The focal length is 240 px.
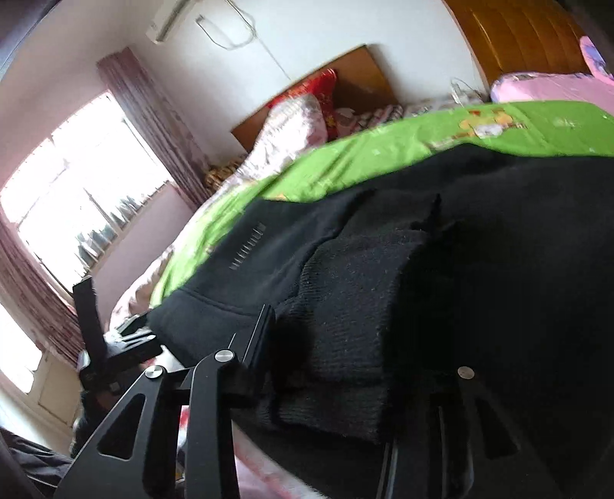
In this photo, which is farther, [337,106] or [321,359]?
[337,106]

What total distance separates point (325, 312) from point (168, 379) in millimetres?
71

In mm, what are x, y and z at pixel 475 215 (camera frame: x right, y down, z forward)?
(119, -27, 136)

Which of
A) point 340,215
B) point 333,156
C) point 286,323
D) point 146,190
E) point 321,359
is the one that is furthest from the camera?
point 146,190

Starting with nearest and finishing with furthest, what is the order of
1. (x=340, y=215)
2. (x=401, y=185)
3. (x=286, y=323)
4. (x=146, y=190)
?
(x=286, y=323)
(x=340, y=215)
(x=401, y=185)
(x=146, y=190)

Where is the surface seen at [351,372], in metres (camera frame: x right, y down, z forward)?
(0.015, 0.041, 0.074)

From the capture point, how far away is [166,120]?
181.5 centimetres

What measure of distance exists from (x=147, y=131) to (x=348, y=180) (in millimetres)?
2303

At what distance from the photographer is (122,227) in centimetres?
172.2

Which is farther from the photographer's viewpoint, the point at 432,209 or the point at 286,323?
the point at 432,209

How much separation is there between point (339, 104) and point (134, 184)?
1995 millimetres

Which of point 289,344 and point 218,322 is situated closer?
point 289,344

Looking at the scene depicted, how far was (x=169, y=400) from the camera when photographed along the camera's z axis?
0.060 metres

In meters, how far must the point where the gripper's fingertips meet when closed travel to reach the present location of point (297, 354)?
0.034

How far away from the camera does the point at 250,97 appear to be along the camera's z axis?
5.347ft

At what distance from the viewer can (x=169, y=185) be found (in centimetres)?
200.5

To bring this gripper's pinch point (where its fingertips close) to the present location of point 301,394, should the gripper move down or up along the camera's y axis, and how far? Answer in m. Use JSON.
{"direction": "down", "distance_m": 0.020}

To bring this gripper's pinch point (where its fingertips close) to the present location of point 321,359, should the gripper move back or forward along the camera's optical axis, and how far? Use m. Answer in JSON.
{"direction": "back", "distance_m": 0.043}

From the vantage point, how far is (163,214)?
1944mm

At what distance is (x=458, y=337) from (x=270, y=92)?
6.504ft

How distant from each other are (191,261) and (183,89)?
2258 millimetres

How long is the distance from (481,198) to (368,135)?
1.244 feet

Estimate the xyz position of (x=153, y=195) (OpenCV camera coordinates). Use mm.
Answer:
(-1487, -568, 1919)

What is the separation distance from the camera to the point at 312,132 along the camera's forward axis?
1.099 metres

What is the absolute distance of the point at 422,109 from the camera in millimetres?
1001

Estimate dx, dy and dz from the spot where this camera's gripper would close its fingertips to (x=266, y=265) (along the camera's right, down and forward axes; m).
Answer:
(-0.038, -0.027, 0.085)

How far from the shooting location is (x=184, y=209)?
6.868ft
